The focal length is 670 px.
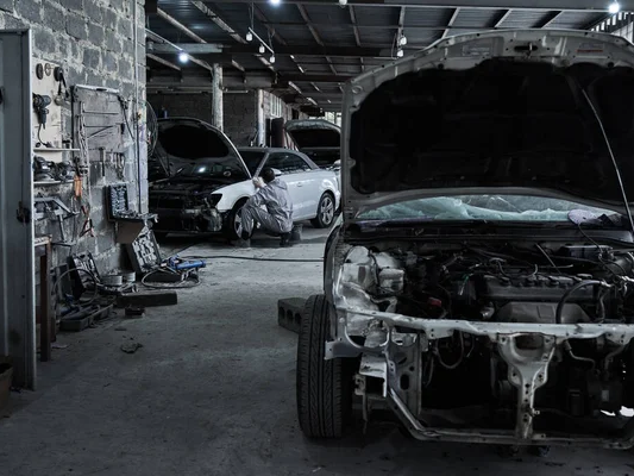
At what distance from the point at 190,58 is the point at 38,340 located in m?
13.0

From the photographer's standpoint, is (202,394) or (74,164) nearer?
(202,394)

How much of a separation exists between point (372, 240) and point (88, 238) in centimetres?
407

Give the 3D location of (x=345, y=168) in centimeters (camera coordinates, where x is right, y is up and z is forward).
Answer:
(15, 36, 346)

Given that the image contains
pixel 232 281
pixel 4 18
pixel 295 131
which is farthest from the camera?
pixel 295 131

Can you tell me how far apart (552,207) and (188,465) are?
116 inches

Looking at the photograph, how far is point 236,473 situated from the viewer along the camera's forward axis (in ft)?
9.82

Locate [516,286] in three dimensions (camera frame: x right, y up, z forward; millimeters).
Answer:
(942, -227, 3136)

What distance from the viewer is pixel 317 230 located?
12.4m

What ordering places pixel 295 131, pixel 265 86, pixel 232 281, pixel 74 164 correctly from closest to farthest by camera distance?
pixel 74 164
pixel 232 281
pixel 295 131
pixel 265 86

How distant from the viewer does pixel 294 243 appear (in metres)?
10.6

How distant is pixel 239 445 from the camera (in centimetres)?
327

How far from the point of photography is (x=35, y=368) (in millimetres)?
4017

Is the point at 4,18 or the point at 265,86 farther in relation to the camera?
the point at 265,86

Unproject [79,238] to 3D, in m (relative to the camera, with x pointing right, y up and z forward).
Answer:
(-2.31, -0.01, 6.56)

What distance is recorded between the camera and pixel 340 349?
9.06 feet

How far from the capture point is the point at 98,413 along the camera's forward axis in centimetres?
369

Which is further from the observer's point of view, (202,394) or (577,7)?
(577,7)

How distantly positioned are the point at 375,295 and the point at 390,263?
312 millimetres

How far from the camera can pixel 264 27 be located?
14.0 meters

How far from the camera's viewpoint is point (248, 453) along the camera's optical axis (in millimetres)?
3182

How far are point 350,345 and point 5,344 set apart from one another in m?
2.29

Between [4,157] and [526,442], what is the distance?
3.13 m
